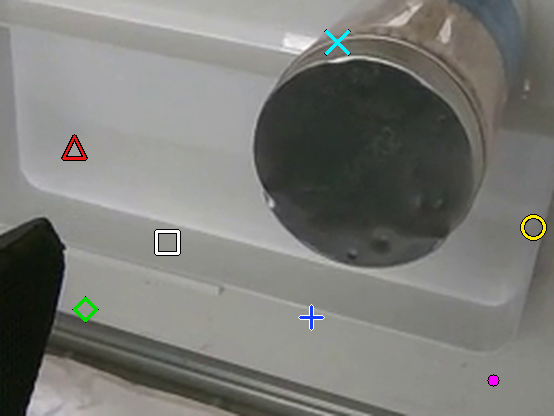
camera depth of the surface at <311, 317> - 430 mm
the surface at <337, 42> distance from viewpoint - 205 mm
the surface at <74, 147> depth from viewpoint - 430 mm
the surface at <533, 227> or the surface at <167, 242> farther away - The surface at <167, 242>
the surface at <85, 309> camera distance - 485 mm
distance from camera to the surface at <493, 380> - 408 mm
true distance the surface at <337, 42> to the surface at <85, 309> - 320 mm
